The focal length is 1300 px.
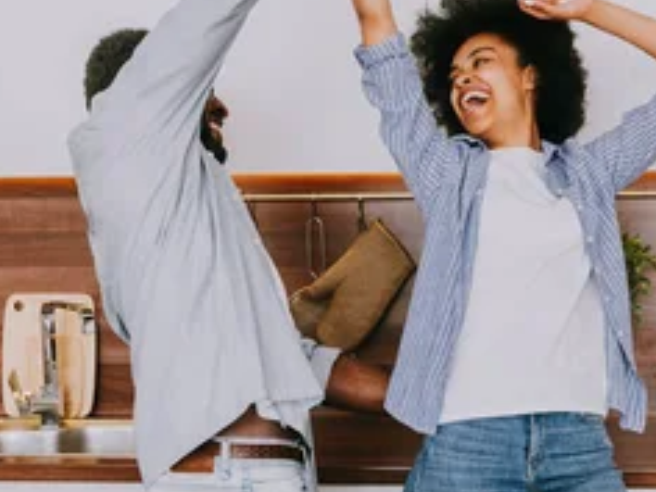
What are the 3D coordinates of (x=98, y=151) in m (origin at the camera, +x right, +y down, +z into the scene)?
(-0.33, -0.13, 1.93)

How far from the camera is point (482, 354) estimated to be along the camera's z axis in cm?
208

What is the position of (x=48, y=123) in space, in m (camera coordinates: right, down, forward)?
(-0.61, -0.27, 2.95)

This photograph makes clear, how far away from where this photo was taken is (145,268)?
1980 mm

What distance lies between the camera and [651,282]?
10.1ft

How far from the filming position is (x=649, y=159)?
2.26 meters

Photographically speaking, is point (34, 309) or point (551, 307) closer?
point (551, 307)

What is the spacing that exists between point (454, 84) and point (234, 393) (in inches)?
26.3

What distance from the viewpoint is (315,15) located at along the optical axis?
112 inches

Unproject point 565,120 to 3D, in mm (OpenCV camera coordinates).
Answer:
(475, -250, 2585)

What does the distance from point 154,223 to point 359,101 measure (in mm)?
970

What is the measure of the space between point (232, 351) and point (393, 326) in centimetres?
122

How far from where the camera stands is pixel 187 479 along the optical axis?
6.64 feet

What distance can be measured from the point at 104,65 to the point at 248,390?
1.94 feet

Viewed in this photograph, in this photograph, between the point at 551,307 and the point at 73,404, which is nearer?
the point at 551,307

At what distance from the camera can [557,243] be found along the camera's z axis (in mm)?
2122

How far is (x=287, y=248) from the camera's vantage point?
3.25m

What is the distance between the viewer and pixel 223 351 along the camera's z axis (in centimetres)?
199

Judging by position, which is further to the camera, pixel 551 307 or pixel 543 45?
pixel 543 45

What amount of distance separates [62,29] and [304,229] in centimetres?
74

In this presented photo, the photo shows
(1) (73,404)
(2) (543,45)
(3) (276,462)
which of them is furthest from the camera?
(1) (73,404)

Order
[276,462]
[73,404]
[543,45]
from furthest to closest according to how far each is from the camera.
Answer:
[73,404] → [543,45] → [276,462]

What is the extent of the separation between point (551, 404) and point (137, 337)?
0.66 meters
